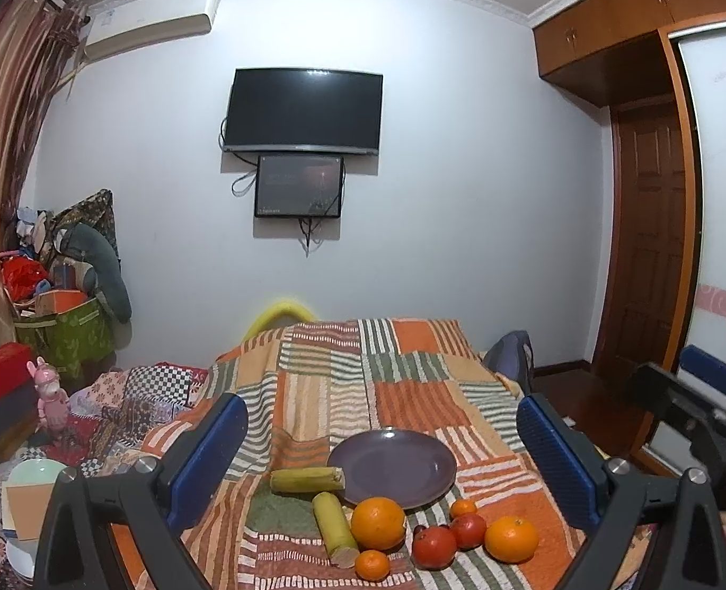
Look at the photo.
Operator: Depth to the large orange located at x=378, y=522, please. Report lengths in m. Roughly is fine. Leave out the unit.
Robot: 0.3
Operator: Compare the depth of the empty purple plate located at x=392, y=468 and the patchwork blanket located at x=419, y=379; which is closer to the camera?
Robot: empty purple plate
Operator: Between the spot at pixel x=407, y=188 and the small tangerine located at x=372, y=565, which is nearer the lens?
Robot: small tangerine located at x=372, y=565
